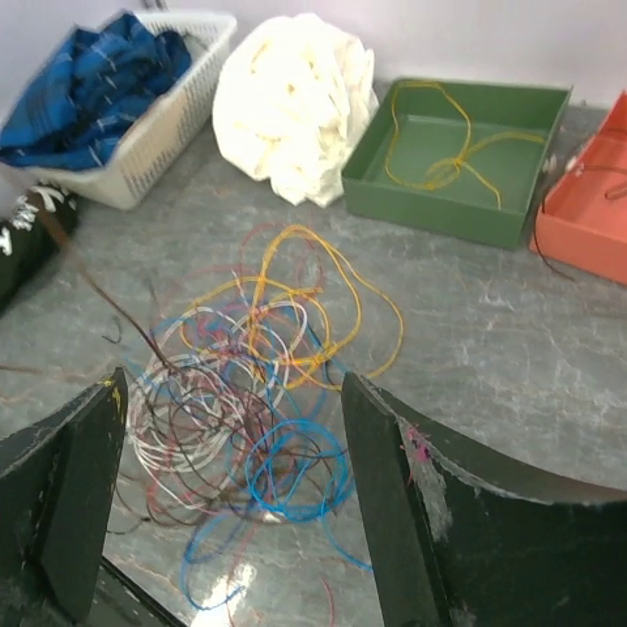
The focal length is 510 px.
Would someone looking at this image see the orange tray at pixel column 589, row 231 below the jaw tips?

No.

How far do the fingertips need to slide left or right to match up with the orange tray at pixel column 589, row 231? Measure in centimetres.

Best guess: 31.6 cm to the right.

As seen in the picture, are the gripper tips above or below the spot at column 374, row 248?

In the picture, the gripper tips are below the spot at column 374, row 248.

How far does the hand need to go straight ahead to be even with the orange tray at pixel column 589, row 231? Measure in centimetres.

26.6 cm more.

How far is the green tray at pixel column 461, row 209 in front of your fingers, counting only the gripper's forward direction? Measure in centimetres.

Roughly 33.2 cm ahead of the tips.

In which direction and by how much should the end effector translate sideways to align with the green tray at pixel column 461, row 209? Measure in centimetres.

22.8 cm to the right, roughly.

